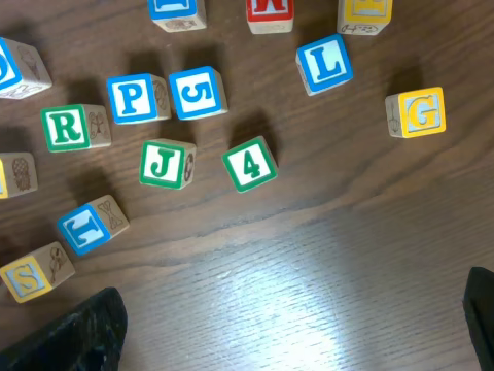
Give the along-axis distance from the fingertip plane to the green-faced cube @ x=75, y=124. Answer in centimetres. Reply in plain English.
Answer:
The remaining forward travel before the fingers are even with the green-faced cube @ x=75, y=124 is 14.8cm.
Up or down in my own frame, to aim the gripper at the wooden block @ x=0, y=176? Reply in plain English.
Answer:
In the gripper's own frame, pointing straight at the wooden block @ x=0, y=176 requires the gripper to move down.
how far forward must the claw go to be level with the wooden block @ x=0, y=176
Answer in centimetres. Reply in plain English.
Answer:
The wooden block @ x=0, y=176 lies ahead of the gripper tips, along the gripper axis, by 13.8cm.
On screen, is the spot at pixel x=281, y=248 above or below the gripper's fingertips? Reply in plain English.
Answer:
In the shot, the spot at pixel x=281, y=248 is above the gripper's fingertips.
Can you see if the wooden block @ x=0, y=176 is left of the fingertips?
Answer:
yes
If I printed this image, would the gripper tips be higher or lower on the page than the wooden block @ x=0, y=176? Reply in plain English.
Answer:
In the image, the gripper tips appear lower than the wooden block @ x=0, y=176.
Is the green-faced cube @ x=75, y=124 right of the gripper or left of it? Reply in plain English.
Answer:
To bring the tool in line with the green-faced cube @ x=75, y=124, nudge it left.
